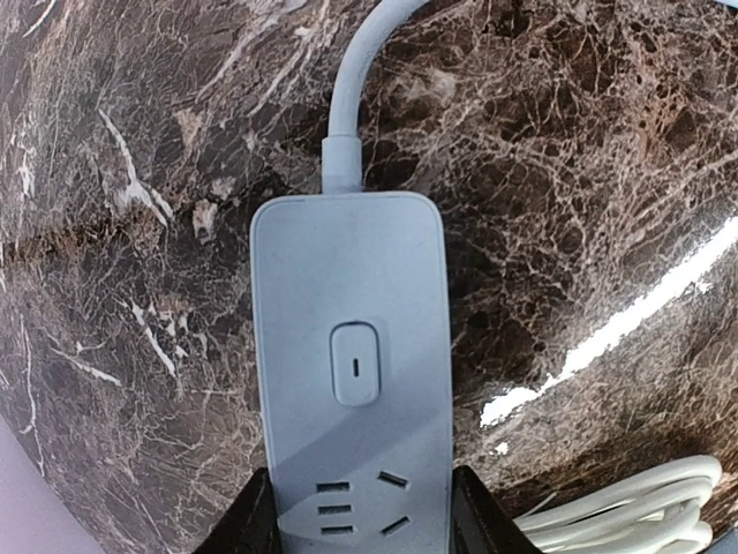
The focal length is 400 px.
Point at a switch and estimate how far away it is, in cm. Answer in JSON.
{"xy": [354, 343], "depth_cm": 8.3}
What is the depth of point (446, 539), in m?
0.084
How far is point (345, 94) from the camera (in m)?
0.093
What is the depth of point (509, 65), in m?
0.091
